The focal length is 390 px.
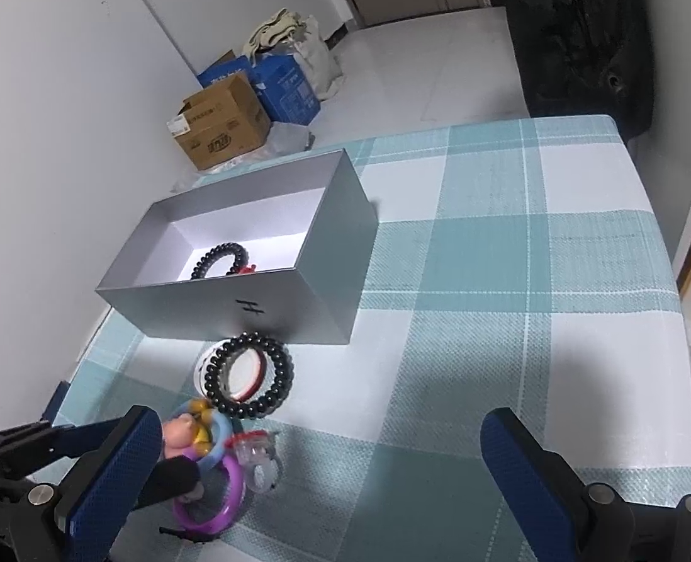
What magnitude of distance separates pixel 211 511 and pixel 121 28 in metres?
1.387

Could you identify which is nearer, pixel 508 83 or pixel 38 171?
pixel 38 171

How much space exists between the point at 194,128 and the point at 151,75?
287 mm

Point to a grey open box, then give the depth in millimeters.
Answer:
[288, 302], 189 millimeters

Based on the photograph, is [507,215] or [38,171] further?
[38,171]

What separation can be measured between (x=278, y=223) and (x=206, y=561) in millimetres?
230

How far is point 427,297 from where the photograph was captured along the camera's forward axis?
0.209 metres

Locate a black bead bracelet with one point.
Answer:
(219, 261)

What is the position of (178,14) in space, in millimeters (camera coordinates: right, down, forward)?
(-608, -1019, 1111)

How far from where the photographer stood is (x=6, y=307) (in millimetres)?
737

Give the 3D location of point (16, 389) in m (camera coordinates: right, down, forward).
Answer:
(-0.899, 0.289, 0.747)

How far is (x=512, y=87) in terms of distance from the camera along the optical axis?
3.632ft

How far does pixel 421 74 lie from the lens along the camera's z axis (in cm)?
139.0

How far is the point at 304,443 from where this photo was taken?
0.179 metres

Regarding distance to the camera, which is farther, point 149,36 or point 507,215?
point 149,36

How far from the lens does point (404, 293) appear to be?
0.217 m

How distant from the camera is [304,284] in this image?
17.5 cm

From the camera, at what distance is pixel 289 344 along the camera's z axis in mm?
224

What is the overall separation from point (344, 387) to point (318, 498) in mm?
58

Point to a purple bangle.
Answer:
(213,498)
